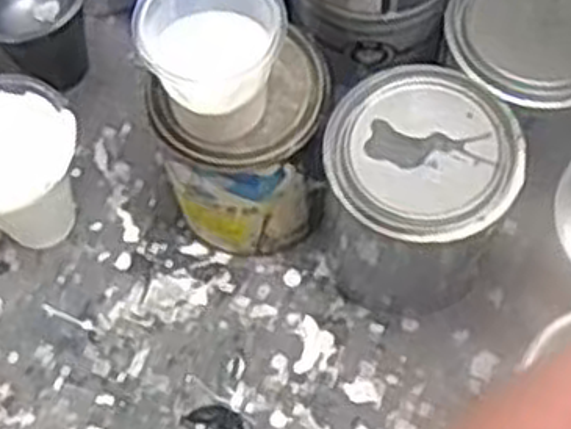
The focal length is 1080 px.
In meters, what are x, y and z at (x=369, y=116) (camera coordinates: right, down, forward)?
(0.048, -0.055, 0.613)

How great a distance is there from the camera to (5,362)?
0.71 m

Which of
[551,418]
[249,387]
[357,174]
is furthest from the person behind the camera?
[249,387]

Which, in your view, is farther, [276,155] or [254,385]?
[254,385]

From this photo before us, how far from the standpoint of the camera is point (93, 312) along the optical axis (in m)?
0.72

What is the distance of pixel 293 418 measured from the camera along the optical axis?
68.0cm

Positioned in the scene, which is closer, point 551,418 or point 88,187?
point 551,418

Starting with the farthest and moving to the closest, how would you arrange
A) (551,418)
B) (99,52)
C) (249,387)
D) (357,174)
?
(99,52)
(249,387)
(357,174)
(551,418)

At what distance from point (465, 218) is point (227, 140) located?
14.0 centimetres

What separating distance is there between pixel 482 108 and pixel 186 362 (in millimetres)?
249

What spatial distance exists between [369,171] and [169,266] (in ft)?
0.62

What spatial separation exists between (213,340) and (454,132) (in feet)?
0.70

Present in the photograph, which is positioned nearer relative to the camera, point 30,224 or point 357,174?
point 357,174

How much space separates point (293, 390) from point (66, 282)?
0.17 meters

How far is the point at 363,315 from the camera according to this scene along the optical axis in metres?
0.71

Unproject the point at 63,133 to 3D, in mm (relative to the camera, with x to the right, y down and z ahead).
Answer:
(-133, -48, 642)

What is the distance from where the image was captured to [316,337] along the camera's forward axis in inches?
27.61

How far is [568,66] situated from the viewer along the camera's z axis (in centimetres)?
64.7

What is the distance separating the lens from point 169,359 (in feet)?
2.30

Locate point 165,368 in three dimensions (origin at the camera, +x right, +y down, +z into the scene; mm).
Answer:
(-78, 99, 698)

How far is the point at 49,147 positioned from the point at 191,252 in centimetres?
13.7

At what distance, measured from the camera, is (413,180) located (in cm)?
59.8

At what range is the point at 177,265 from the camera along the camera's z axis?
0.73 m
